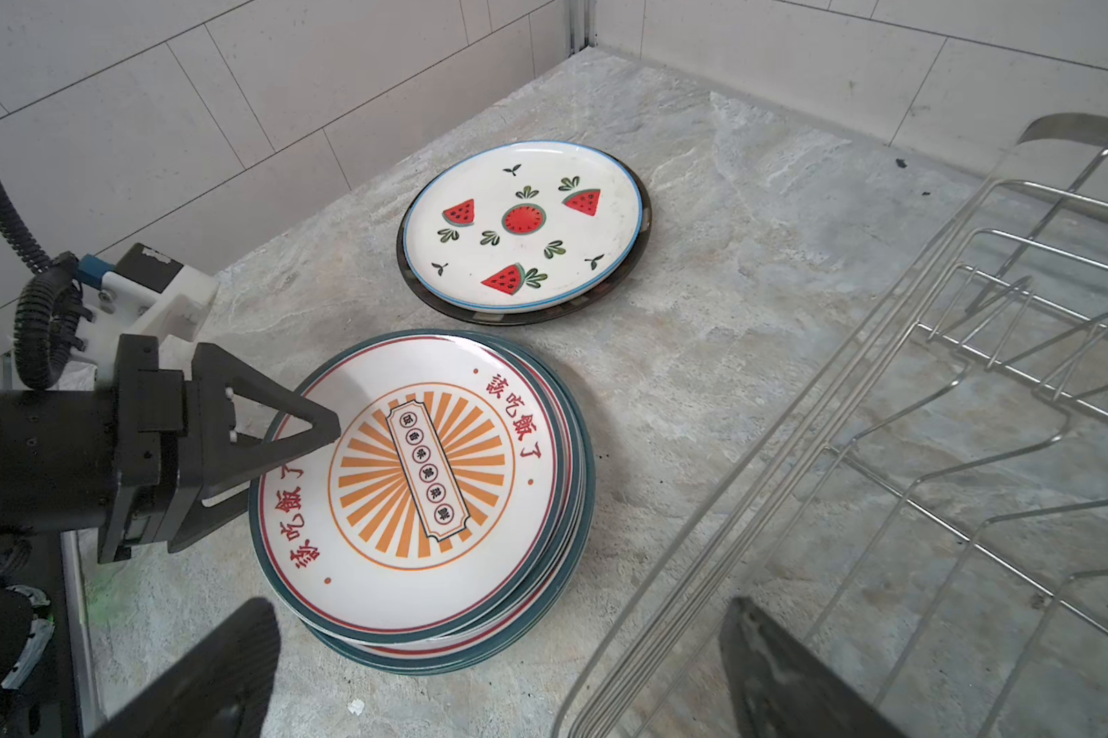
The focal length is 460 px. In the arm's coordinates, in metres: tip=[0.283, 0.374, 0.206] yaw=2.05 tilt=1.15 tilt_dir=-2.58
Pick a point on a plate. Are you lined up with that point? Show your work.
Plate: at (508, 240)
Going straight down, the gripper lands at: (547, 707)
Offset right in the picture ≈ -0.005 m
Offset up in the picture ≈ 0.314 m
Picture right, in the arm's axes = (cos(yaw), sin(yaw)) = (cos(2.05), sin(2.05)) = (-0.461, 0.887)
Picture up, in the arm's axes = (-sin(yaw), cos(yaw)) = (-0.887, -0.461)
Move = offset right * picture right + offset up * picture up = -0.005 * (-0.461, 0.887) + 0.314 * (-0.887, -0.461) = (-0.276, -0.149) m
Target = tip + move = (0.283, 0.374) + (-0.276, -0.149) = (0.007, 0.225) m
Length of the move = sqrt((-0.276)^2 + (-0.149)^2) = 0.314 m
Lined up (within 0.02 m)? 0.314 >= 0.02, so no
